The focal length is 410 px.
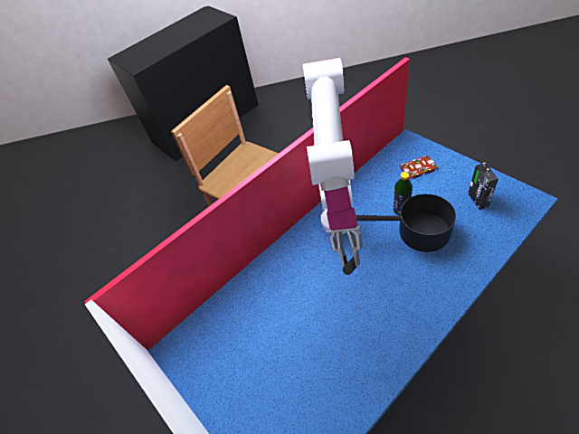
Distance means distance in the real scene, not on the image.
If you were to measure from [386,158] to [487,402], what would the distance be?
1.18 m

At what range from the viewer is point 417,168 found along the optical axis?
1.81 metres

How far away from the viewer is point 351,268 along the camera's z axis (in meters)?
1.15

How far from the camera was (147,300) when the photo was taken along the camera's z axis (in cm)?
137.3

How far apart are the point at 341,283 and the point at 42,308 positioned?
1968 mm

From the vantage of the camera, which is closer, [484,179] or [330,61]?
[330,61]

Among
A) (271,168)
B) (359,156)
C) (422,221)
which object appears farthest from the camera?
(359,156)

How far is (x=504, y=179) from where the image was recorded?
5.673 feet

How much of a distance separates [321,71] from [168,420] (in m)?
1.03

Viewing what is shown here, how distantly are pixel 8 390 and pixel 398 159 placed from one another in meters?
2.35

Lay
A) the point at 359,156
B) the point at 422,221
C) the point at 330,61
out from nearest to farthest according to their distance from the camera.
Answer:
the point at 330,61, the point at 422,221, the point at 359,156

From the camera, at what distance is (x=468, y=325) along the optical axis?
204.5 cm

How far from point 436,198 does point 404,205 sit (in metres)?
0.12

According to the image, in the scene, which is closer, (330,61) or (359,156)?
(330,61)

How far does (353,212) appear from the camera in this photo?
1.14 meters

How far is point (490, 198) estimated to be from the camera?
1606 millimetres

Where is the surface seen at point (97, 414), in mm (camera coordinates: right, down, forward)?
(-958, 985, 2039)

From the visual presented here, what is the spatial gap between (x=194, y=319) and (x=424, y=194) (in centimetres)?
100.2

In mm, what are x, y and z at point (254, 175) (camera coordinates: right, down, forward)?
(-123, -145, 1441)

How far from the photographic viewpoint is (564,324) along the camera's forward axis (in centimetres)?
198.0

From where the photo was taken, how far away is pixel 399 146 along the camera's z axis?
1944 mm

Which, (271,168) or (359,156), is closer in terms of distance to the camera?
(271,168)

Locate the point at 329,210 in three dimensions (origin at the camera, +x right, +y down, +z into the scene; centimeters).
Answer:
(11.3, -1.9, 114.4)
